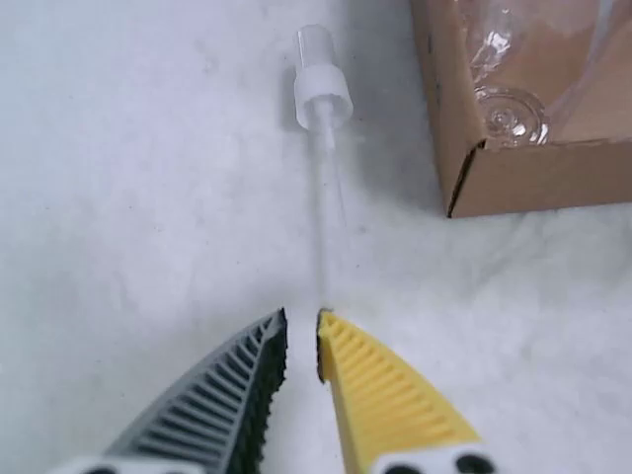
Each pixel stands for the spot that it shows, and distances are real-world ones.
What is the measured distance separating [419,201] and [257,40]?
107mm

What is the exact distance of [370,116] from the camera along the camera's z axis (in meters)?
0.188

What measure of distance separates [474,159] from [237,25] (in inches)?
5.43

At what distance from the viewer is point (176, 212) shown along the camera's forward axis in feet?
0.605

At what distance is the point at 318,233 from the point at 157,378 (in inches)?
3.18

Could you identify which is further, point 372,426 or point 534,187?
point 534,187

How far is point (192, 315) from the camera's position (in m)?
0.171

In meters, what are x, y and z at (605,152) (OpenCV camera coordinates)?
(0.088, -0.023, 0.132)

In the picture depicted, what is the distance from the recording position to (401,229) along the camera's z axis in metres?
0.173

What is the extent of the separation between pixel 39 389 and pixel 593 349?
0.202 m

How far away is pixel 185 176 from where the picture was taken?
0.618 ft

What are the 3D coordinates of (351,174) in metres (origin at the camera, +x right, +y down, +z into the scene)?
(0.018, -0.024, 0.182)

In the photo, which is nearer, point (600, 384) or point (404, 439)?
point (404, 439)

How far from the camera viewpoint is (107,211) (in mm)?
186

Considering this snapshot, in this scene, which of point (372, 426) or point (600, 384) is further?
point (600, 384)

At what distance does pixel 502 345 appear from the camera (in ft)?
0.531

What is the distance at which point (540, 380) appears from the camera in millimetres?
157

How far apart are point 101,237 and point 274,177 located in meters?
0.075

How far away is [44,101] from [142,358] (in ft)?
0.429

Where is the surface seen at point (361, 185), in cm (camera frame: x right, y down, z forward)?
(2.2, -1.9, 18.0)

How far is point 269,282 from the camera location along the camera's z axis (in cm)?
17.2
